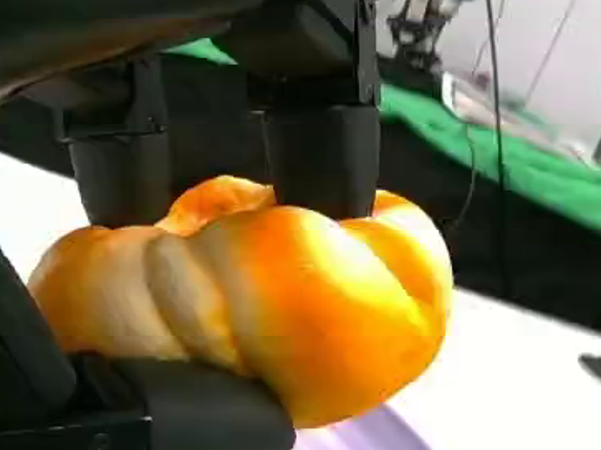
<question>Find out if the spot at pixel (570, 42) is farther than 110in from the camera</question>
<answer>nope</answer>
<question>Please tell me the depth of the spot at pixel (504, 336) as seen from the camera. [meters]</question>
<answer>~0.515m</answer>
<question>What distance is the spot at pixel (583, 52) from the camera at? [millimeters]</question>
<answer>~1975mm</answer>
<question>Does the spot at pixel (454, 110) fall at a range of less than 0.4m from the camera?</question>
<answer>nope</answer>
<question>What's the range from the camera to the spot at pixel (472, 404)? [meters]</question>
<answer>~0.397m</answer>
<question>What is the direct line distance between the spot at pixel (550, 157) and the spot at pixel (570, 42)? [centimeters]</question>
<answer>~127.0cm</answer>
